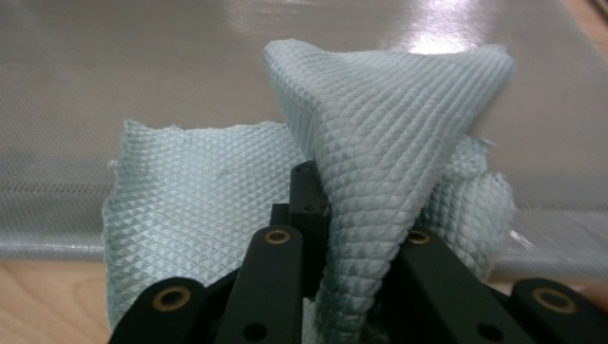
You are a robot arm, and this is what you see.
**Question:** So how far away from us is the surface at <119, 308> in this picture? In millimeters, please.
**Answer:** 92mm

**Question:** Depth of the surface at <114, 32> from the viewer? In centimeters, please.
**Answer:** 18.9cm

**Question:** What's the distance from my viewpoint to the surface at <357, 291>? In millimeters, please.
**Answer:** 73mm

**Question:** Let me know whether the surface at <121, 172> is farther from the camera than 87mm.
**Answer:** yes

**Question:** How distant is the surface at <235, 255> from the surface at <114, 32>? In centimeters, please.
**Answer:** 16.9cm

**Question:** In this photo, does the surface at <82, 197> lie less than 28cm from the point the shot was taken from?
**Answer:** yes

